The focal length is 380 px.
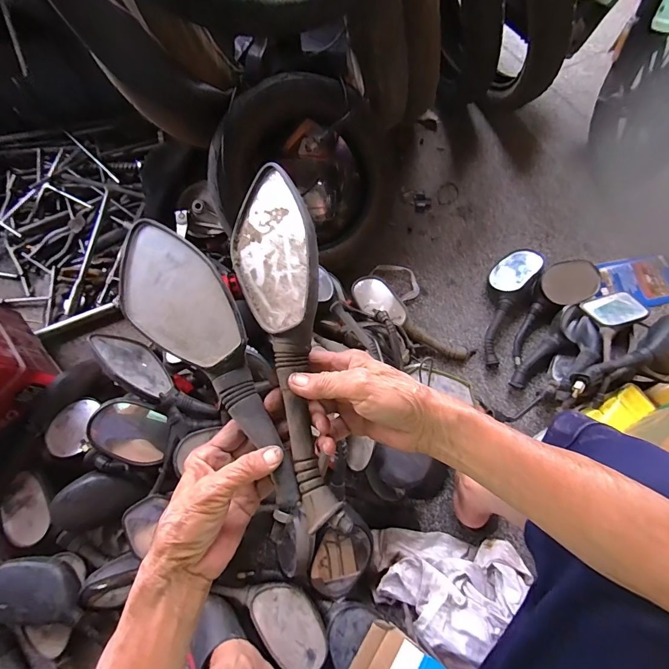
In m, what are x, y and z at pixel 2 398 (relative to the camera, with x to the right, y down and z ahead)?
(-0.591, 0.114, 0.671)

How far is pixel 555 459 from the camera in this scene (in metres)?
0.254

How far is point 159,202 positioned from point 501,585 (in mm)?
992

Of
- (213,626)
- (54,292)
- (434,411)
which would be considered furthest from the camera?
(54,292)

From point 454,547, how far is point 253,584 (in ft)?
1.146

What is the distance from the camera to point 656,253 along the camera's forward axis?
91.9 centimetres

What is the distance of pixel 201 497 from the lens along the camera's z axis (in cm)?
27.3

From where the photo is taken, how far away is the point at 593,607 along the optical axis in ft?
0.902

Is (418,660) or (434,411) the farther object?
(418,660)

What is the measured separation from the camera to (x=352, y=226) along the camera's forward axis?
2.745ft

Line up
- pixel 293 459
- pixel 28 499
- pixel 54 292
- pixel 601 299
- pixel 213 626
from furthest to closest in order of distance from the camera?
pixel 54 292, pixel 601 299, pixel 28 499, pixel 213 626, pixel 293 459

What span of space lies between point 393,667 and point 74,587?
1.628ft

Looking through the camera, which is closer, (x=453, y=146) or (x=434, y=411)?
(x=434, y=411)

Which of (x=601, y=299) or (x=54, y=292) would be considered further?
(x=54, y=292)

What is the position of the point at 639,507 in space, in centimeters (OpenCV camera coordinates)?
(18.4, 10.4, 22.7)

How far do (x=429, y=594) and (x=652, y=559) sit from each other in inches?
18.13

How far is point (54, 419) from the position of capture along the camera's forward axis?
0.684 meters

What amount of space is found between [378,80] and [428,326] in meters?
0.499

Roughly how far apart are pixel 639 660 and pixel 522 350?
0.603 metres

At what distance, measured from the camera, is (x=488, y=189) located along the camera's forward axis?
39.62 inches

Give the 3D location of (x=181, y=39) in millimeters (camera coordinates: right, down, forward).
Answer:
(-239, -461, 587)

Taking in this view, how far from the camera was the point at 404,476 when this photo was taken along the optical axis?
1.871 feet

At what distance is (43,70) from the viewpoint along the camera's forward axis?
84.8 cm
